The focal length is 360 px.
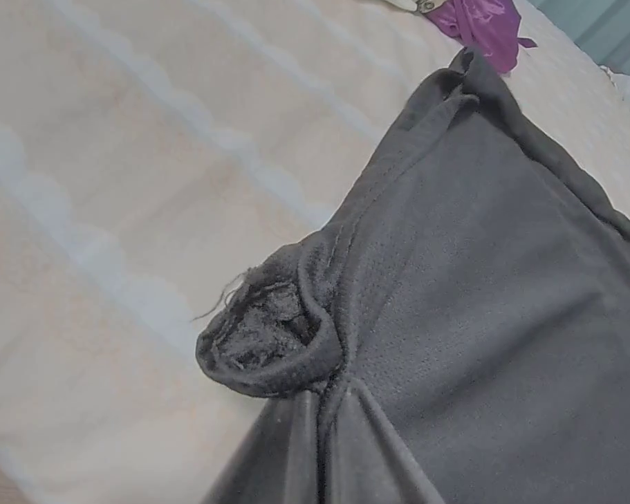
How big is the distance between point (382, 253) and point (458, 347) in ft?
0.173

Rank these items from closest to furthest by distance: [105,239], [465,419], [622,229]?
[105,239], [465,419], [622,229]

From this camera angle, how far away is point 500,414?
14.5cm

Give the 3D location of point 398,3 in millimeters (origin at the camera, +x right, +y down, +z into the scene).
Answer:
(84, -244, 297)

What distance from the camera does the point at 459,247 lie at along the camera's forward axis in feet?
0.584

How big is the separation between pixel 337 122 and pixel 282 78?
0.041 m

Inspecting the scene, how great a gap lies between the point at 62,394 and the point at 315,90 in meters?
0.189

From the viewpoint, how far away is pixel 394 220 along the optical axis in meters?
0.159

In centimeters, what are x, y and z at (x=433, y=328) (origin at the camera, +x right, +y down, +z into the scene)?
(5.0, 3.3, 14.7)

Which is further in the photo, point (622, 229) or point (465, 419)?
point (622, 229)

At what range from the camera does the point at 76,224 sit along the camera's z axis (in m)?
0.113

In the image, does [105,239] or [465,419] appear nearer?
[105,239]

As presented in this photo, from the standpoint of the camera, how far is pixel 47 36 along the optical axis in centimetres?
13.1

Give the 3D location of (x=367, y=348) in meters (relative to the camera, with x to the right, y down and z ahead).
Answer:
(0.019, 0.036, 0.132)

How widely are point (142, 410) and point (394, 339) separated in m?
0.092

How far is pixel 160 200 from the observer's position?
130mm

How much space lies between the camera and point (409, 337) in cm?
14.1

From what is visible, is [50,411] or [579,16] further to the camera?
[579,16]

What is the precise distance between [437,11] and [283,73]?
0.253m

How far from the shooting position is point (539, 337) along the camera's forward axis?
0.175 metres

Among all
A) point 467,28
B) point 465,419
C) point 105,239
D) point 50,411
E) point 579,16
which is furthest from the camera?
point 579,16

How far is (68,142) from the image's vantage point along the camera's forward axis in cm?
12.1

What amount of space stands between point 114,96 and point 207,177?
2.30 inches
